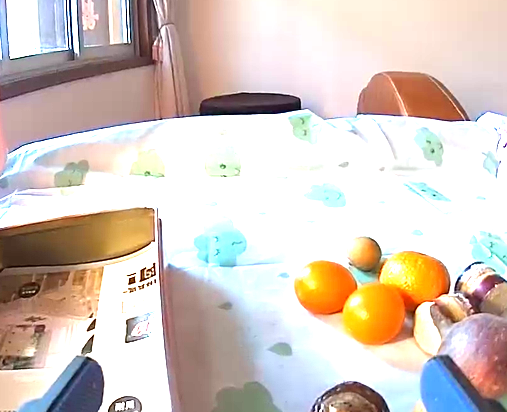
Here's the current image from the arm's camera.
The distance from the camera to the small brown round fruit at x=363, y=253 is 0.269 m.
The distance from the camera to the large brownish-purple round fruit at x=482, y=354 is 0.139 m.
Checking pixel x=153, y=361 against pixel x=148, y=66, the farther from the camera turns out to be pixel x=148, y=66.
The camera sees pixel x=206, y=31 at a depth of 2.452 m.
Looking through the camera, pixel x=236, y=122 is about 0.496 m away.
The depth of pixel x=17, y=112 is 1.248 m.
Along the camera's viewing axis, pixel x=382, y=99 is 1.605 m out.
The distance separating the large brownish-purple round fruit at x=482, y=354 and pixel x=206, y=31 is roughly 2.676 m.
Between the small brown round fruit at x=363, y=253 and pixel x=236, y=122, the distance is 0.287 m.
